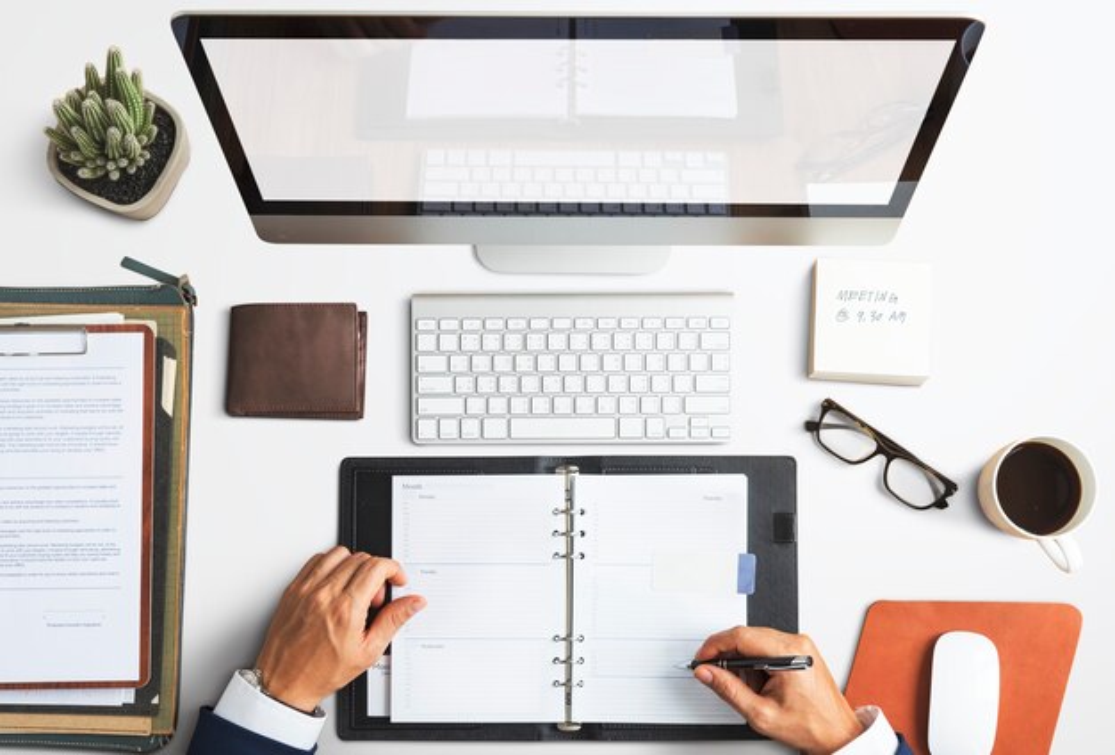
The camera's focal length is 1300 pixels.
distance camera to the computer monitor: 975 mm
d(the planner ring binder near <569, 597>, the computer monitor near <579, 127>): 403 mm
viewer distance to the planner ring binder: 1116 mm
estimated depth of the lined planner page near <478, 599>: 1117 mm
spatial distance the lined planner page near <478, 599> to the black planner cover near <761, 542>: 250 mm
